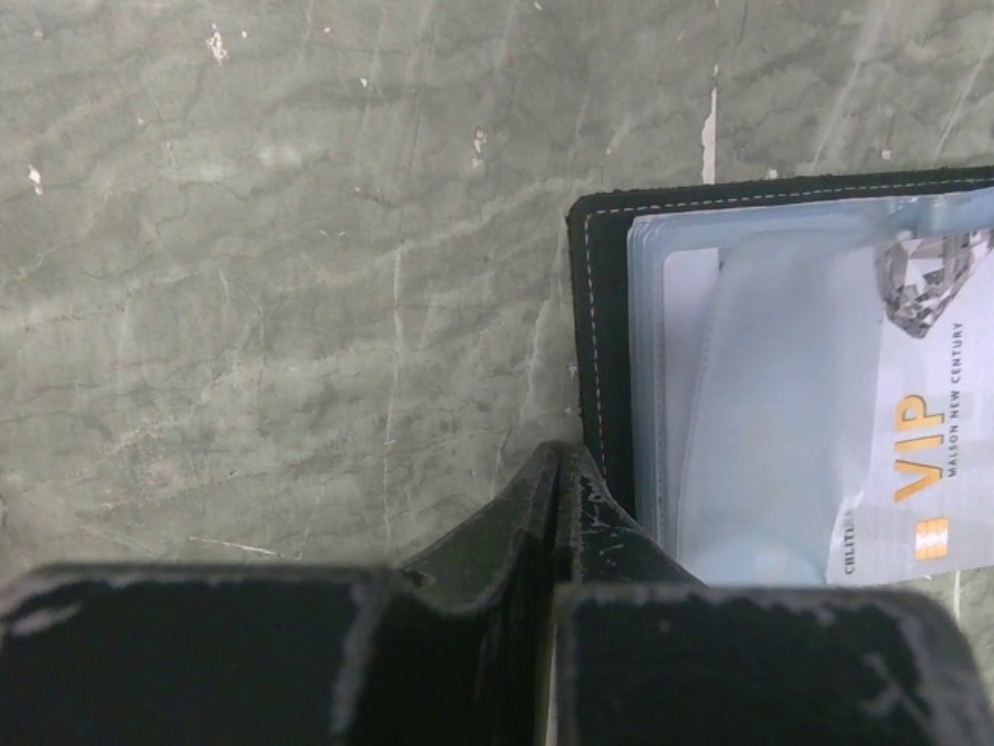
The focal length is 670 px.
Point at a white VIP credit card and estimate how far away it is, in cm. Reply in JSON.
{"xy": [941, 513], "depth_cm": 16.3}
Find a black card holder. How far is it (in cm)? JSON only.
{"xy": [603, 213], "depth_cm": 13.7}
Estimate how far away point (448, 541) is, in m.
0.090
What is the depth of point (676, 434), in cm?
14.3
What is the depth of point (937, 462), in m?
0.159
